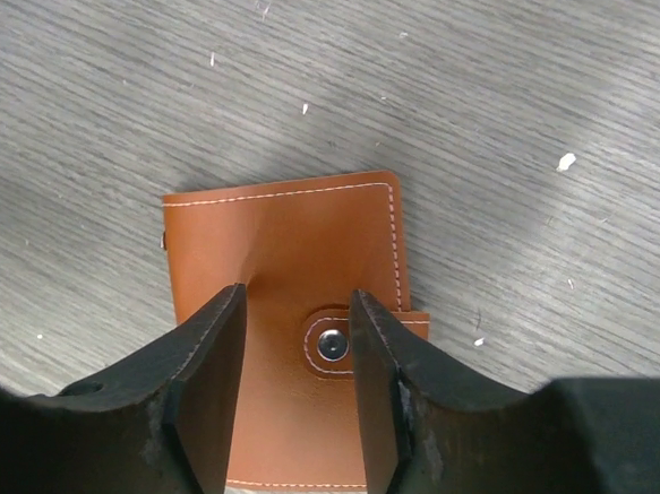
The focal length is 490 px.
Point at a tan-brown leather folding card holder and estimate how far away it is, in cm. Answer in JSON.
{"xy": [301, 239], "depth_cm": 15.1}
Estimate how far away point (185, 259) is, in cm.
15.9
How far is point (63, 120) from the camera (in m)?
0.17
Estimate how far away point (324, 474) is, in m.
0.16
